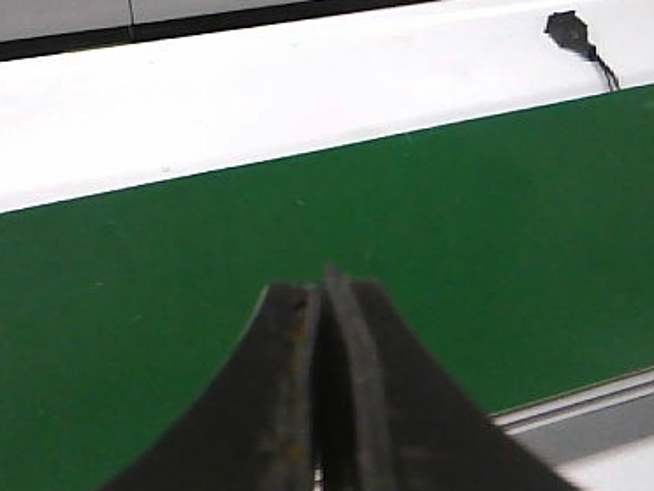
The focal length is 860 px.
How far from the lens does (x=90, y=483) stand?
31.4cm

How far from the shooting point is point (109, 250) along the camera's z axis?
0.37m

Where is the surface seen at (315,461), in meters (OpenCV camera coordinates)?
(-0.001, 0.024, 0.099)

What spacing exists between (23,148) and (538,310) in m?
0.30

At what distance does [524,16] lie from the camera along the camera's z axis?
598mm

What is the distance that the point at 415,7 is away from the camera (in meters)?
0.60

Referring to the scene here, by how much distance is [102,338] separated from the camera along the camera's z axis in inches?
13.69

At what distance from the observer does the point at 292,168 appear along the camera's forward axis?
40.7 centimetres

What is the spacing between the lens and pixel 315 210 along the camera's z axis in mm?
392

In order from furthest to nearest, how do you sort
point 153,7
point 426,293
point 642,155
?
point 153,7 > point 642,155 > point 426,293

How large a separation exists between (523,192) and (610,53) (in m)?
0.23

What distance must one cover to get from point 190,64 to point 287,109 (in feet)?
0.25

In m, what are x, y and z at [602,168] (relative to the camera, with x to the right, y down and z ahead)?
(0.133, -0.038, 0.418)

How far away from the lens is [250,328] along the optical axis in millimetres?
106

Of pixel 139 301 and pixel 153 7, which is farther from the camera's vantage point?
pixel 153 7

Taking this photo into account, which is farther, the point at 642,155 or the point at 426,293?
the point at 642,155

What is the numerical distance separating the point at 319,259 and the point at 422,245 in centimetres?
4.7

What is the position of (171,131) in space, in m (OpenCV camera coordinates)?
(-0.093, -0.068, 0.510)

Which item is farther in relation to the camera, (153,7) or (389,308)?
(153,7)

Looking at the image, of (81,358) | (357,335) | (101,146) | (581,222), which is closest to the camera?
(357,335)

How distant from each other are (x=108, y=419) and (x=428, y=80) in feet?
1.04

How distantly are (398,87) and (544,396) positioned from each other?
10.18 inches

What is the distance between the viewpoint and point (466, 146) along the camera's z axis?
0.42 metres
